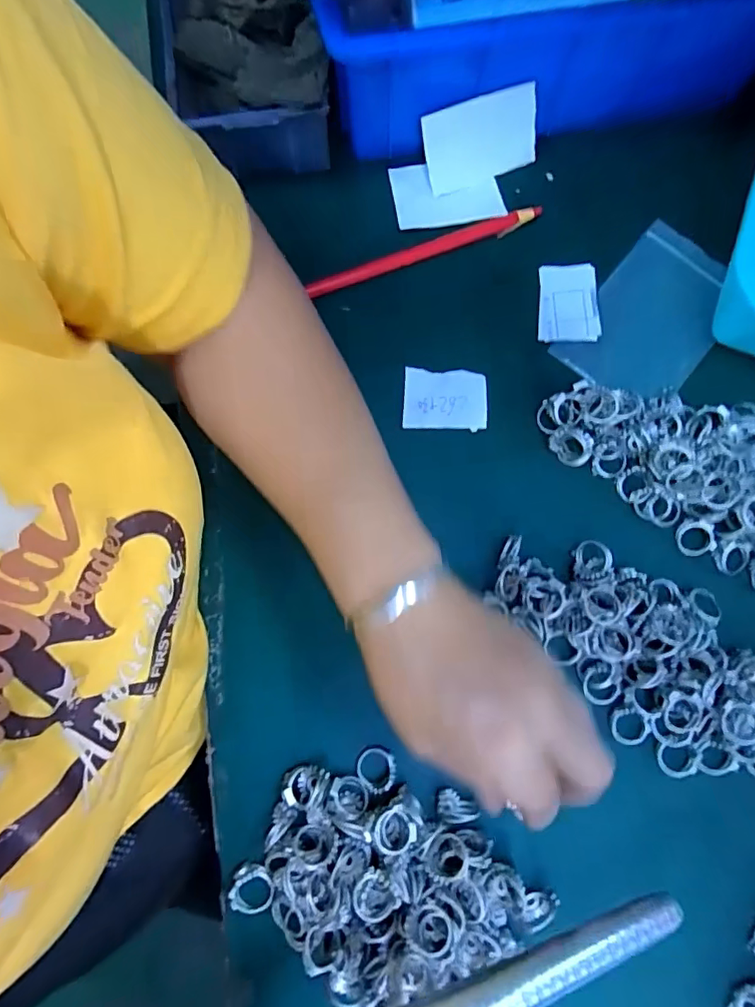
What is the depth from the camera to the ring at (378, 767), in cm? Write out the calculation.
Opposite edges: (375, 745), (375, 795)
Actual span across the view ≈ 2.7 cm
Span in the image = 795 - 745 = 50 px
Focal length ≈ 520 px
Distance = focal length * actual span / span in the image = 520 * 2.7 / 50 = 28.1 cm
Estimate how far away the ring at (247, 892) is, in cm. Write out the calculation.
Opposite edges: (250, 862), (250, 915)
Actual span across the view ≈ 2.8 cm
Span in the image = 915 - 862 = 53 px
Distance = focal length * actual span / span in the image = 520 * 2.8 / 53 = 27.5 cm
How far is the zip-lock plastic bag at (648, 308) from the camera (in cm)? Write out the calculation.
Opposite edges: (696, 244), (588, 381)
Actual span across the view ≈ 11.4 cm
Span in the image = sqrt((696 - 588)^2 + (381 - 244)^2) = 174 px
Distance = focal length * actual span / span in the image = 520 * 11.4 / 174 = 34.1 cm
